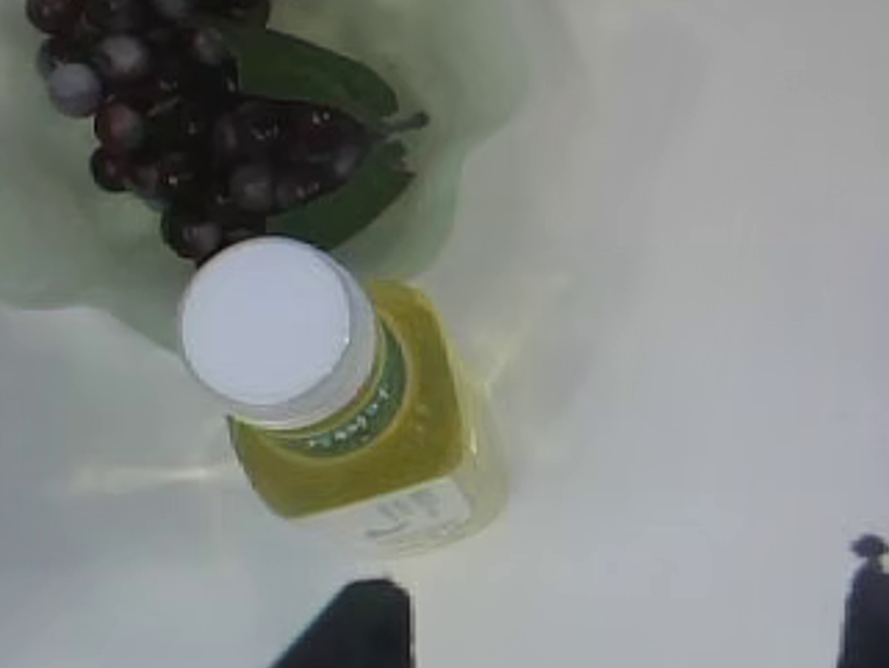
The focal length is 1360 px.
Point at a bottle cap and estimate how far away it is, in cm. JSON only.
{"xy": [275, 320], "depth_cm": 29.5}
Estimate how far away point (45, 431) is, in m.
0.498
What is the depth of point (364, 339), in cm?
30.1
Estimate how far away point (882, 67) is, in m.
0.529
